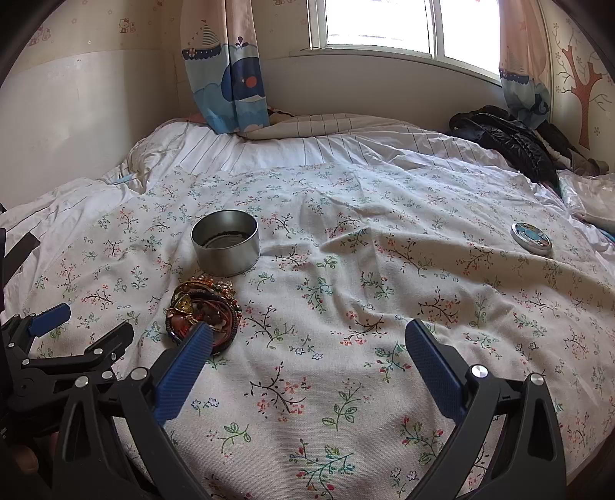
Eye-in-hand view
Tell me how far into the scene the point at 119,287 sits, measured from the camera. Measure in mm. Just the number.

280

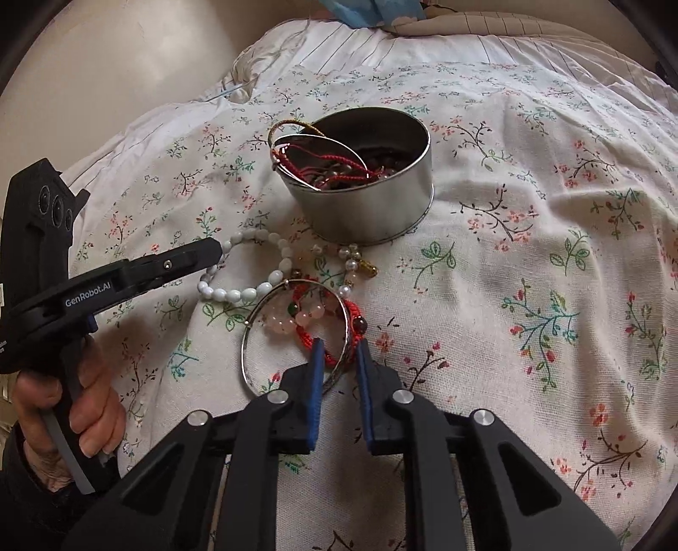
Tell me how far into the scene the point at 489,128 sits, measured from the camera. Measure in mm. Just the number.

169

